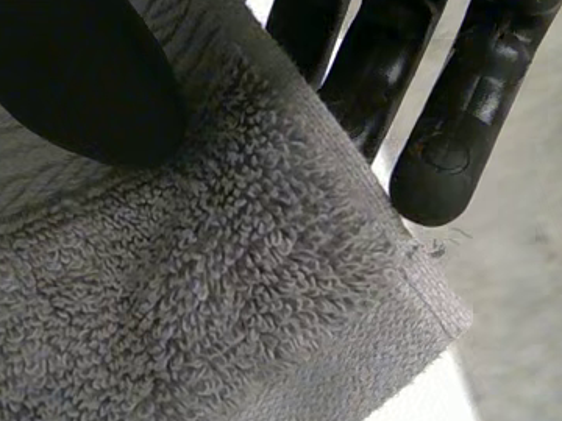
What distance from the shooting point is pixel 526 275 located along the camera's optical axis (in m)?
0.57

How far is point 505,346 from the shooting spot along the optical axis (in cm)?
59.3

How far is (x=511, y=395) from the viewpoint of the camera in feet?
1.96

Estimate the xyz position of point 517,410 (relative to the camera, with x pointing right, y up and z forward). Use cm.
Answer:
(22.4, -19.1, 59.8)

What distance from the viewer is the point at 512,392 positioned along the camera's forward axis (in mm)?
596

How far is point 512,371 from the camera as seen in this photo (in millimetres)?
593

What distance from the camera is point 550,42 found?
0.54m

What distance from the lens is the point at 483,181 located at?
57.6 cm

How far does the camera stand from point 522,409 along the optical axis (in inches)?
23.44

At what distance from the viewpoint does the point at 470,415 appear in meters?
0.60
